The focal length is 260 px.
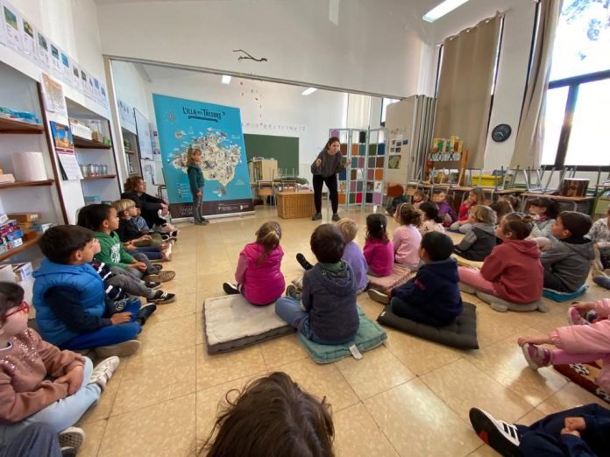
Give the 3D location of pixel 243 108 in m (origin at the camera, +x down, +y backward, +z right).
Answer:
(-3.52, -7.59, -1.81)

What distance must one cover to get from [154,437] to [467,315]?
1.91 metres

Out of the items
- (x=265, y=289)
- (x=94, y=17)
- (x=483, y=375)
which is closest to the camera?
(x=483, y=375)

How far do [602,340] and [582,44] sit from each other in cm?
538

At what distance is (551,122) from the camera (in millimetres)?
4508

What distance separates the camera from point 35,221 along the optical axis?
2.20 m

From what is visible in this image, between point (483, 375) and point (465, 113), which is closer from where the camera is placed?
point (483, 375)

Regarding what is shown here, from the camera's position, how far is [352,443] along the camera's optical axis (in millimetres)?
1039

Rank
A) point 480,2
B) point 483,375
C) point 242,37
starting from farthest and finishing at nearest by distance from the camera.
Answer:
1. point 480,2
2. point 242,37
3. point 483,375

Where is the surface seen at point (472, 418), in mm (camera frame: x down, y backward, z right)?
(792, -1083, 701)

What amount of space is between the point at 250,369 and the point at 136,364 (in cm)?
64

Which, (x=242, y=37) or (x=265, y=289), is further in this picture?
(x=242, y=37)

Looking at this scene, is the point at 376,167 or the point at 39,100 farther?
the point at 376,167

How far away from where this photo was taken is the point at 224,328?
64.3 inches

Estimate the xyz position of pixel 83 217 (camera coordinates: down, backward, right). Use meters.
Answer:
(-0.08, -1.91, -1.62)

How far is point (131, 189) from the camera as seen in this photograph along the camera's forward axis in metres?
3.38

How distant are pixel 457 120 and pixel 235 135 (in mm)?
4758

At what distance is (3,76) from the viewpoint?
190 centimetres

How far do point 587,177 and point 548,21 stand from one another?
8.52ft

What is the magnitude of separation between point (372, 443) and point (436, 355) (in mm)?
700

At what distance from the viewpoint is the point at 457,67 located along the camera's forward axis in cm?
557

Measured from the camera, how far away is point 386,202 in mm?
6539

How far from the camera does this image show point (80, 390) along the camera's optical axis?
112cm
